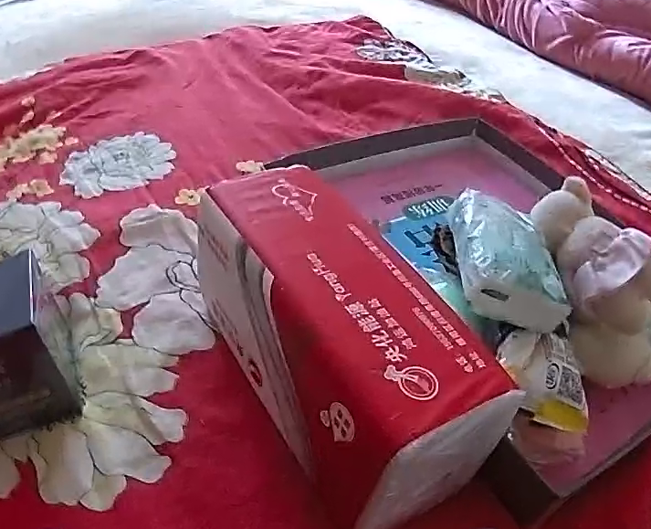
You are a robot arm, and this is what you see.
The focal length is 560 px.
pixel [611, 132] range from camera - 0.62 metres
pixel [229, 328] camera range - 0.30 metres
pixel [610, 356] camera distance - 0.28 metres
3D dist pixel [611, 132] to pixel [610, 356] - 0.44 metres
